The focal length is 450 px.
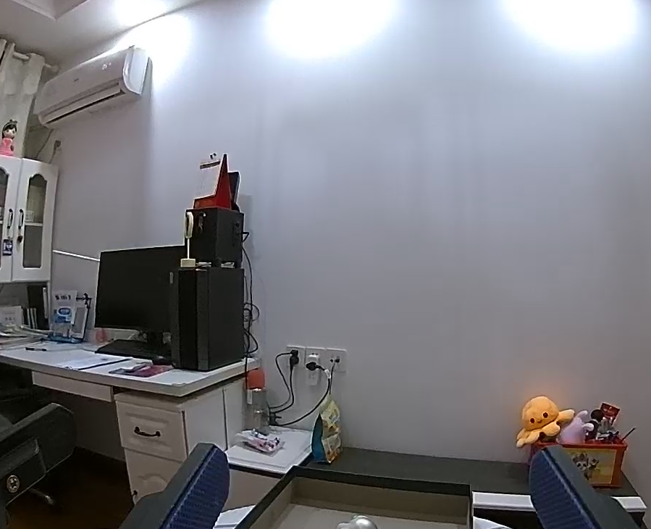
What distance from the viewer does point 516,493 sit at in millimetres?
1149

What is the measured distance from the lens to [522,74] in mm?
1487

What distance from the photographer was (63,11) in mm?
1863

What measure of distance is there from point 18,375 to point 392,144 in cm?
186.4

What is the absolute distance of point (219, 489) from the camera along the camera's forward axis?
0.323 feet

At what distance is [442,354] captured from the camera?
1509 millimetres

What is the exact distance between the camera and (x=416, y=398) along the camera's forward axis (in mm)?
1529

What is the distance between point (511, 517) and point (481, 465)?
1.097ft

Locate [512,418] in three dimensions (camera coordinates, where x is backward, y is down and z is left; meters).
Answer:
(-1.411, 0.534, -0.658)

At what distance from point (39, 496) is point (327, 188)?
1.876 m

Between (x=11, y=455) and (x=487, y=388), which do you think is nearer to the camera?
(x=11, y=455)

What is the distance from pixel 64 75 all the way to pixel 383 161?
1949mm

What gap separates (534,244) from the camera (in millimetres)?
1434

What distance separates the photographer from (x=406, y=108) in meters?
1.620

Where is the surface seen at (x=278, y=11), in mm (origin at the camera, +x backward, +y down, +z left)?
(-1854, -1193, 248)

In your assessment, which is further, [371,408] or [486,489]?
[371,408]

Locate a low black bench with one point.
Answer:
(422, 468)

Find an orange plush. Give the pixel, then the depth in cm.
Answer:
(542,417), 123.7 cm

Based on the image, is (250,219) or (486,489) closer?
(486,489)
